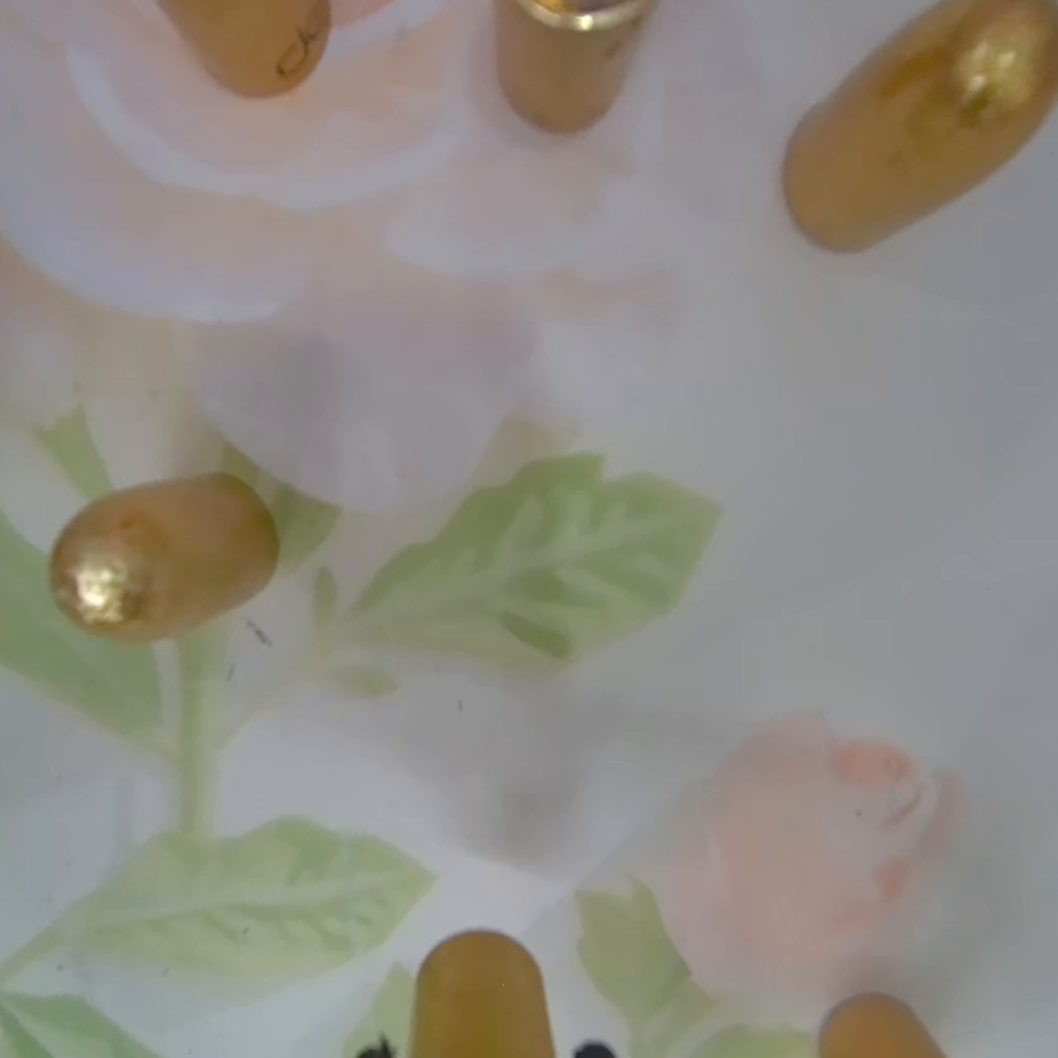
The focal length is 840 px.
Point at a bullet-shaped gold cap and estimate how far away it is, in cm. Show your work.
Pixel: (946, 100)
Edges: (879, 48), (980, 180)
Size in pixels = √((980 - 879)² + (180 - 48)²) = 166 px
True size ≈ 1.8 cm
Depth = focal length · true size / size in pixels = 840 · 1.8 / 166 = 9.1 cm
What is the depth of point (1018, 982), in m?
0.139
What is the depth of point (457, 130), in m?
0.117
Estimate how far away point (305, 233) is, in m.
0.120
